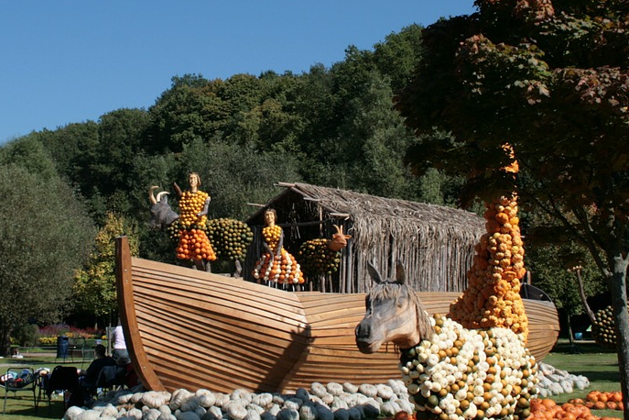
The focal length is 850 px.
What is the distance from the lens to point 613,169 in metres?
8.42

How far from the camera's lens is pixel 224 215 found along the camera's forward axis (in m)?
41.3

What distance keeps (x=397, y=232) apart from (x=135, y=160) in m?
42.2

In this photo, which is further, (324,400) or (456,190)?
(456,190)

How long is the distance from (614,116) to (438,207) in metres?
15.6

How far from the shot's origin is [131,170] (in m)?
63.9

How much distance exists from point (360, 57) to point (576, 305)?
953 inches

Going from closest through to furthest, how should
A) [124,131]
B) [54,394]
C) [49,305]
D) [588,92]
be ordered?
[588,92] → [54,394] → [49,305] → [124,131]

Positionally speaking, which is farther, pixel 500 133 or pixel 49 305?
pixel 49 305

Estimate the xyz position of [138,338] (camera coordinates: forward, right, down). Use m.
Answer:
(11.85, -2.46, 1.80)

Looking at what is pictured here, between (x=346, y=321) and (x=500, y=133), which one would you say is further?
(x=346, y=321)

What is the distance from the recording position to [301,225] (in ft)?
65.2

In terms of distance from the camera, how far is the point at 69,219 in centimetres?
4036

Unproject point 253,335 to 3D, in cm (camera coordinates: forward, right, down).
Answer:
(1199, -87, 174)

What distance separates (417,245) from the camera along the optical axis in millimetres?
21393

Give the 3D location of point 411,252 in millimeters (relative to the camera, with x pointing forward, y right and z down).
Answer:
(21261, 2335, 1025)

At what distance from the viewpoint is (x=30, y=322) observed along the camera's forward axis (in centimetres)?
4127

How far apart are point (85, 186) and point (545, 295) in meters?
53.9

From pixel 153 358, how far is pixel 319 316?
2.45m

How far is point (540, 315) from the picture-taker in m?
18.0

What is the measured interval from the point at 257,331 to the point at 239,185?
3011 cm

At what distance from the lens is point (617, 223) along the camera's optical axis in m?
8.90

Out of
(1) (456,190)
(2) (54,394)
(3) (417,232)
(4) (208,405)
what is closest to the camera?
(4) (208,405)
